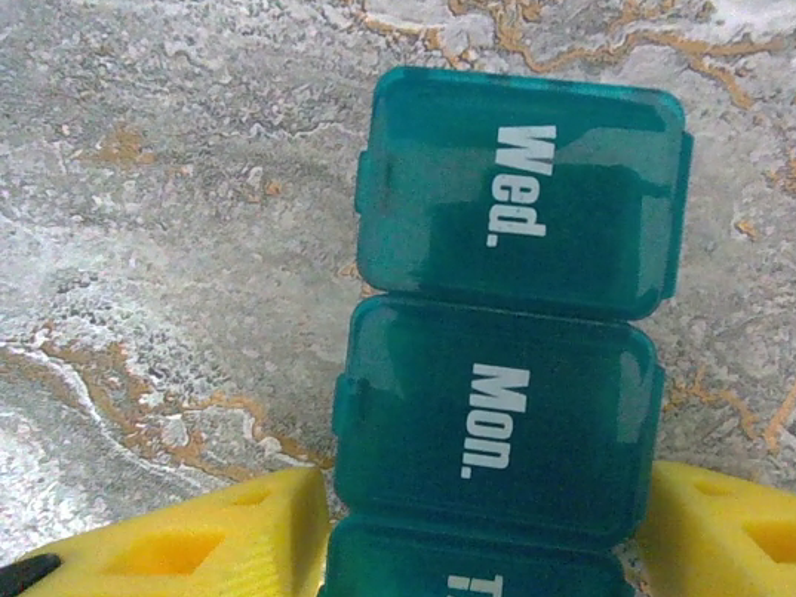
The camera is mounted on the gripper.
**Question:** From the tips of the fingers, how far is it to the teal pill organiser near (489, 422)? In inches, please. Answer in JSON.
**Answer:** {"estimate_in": 1}

